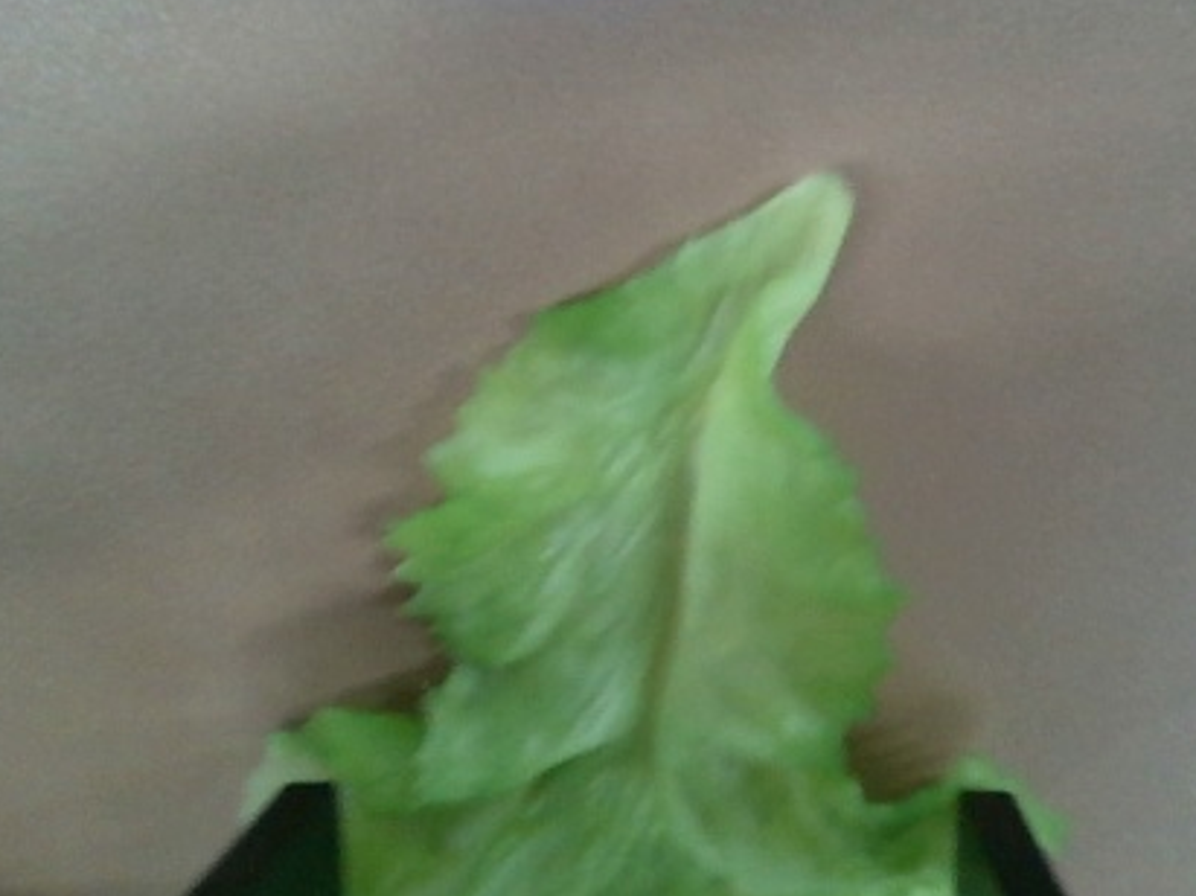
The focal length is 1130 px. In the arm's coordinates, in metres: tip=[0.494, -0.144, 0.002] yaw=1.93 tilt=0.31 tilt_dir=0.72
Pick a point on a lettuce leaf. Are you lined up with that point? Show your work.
Lettuce leaf: at (638, 894)
Spot straight below the gripper: (657, 822)
Error right in the image ≈ -0.004 m
Error up in the image ≈ 0.000 m
Image right, in the arm's axes = (cos(yaw), sin(yaw)) = (cos(1.93), sin(1.93)) = (-0.352, 0.936)
Image up, in the arm's axes = (-sin(yaw), cos(yaw)) = (-0.936, -0.352)
Move = error right × image right + error up × image up = -0.004 × (-0.352, 0.936) + 0.000 × (-0.936, -0.352) = (0.001, -0.004) m
Goal = tip + move = (0.494, -0.144) + (0.001, -0.004) = (0.495, -0.148) m
Distance to move = √(0.001² + (-0.004)²) = 0.004 m
Lined up (within 0.02 m)? 0.004 < 0.02, so yes
